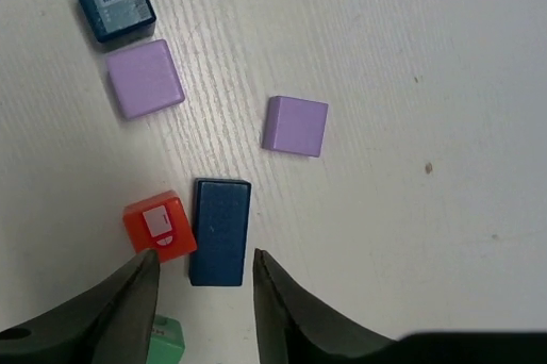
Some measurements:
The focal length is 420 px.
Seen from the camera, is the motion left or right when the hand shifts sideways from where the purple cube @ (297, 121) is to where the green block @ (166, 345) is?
left
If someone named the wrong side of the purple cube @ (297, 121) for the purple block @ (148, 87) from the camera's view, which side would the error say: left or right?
right
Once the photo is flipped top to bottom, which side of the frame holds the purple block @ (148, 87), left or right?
left
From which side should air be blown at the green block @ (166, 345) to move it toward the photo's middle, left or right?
left
